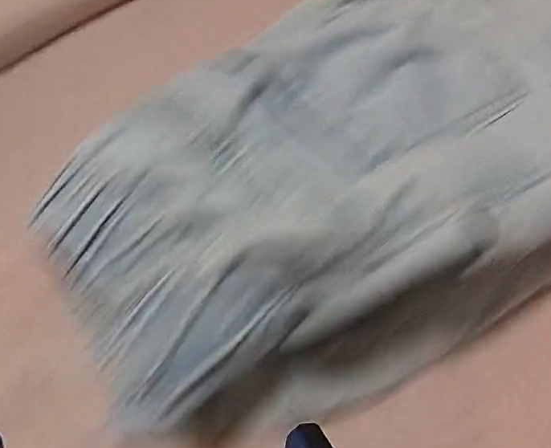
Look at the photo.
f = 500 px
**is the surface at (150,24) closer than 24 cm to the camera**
Nope.

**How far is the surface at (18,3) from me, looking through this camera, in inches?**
16.6 in.

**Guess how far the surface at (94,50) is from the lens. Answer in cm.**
37.7 cm.

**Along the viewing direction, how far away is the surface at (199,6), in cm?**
37.7 cm.

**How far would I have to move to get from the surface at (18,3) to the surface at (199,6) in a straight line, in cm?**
20.3 cm.

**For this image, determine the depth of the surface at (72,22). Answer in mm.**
423 mm.

